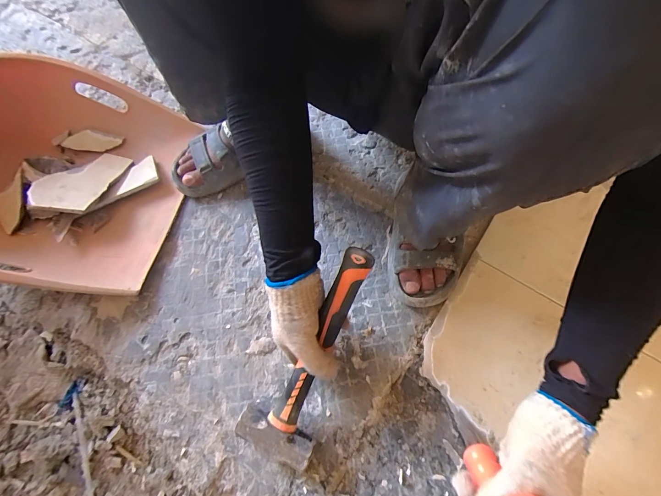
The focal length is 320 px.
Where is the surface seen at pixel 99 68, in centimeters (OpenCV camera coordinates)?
(-57.5, -44.5, 78.8)

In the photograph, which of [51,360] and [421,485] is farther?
[51,360]

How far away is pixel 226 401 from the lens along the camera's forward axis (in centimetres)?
44.7

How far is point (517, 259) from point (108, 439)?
727 mm

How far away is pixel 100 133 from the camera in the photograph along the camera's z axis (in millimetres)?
661

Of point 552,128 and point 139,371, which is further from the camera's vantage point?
point 139,371

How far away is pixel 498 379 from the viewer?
1.475 feet

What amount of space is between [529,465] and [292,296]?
0.266 metres

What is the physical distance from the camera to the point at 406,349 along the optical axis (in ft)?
1.568

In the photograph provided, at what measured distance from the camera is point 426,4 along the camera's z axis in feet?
0.581

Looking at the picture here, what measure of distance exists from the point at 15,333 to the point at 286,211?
0.590 m

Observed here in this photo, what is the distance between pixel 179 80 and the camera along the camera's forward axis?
0.413m

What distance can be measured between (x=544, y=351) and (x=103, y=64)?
1.142m

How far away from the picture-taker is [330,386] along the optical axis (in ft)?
1.489

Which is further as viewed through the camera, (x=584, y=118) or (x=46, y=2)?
(x=46, y=2)

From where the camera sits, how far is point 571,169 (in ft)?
0.542

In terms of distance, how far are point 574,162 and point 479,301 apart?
14.92 inches

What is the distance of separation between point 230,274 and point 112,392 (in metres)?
0.277

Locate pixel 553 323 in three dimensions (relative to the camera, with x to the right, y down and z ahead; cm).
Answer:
(33.7, 11.5, 48.0)

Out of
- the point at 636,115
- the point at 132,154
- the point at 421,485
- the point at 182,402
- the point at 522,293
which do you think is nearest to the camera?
the point at 636,115

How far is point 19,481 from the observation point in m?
0.493

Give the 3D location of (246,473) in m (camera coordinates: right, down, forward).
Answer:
(-0.109, 0.292, 0.411)

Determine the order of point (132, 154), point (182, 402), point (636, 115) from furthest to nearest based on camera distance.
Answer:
point (132, 154) → point (182, 402) → point (636, 115)
